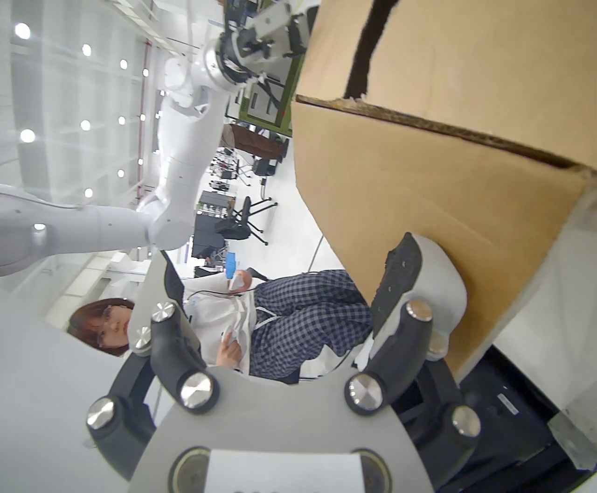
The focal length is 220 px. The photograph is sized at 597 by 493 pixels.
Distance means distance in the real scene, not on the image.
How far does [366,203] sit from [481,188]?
2.95 inches

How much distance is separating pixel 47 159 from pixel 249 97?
4356mm

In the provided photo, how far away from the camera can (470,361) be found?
0.276 ft

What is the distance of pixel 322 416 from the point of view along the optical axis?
0.053 metres

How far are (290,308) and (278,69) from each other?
1606 millimetres

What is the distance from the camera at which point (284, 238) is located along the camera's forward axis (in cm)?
250.4

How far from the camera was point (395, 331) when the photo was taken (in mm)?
71

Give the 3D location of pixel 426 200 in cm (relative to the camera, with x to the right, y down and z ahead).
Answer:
(5.8, -1.5, 9.3)

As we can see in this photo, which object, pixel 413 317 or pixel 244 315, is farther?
pixel 244 315

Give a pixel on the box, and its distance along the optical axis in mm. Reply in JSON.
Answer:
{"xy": [419, 164], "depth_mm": 98}

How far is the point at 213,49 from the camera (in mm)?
302

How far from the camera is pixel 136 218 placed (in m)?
0.469

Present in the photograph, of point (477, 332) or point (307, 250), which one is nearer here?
point (477, 332)

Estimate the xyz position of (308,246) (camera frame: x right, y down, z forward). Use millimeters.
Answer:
(146, 86, 1918)

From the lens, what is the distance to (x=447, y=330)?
0.246 ft

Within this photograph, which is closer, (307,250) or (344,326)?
(344,326)

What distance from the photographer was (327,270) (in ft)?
2.416
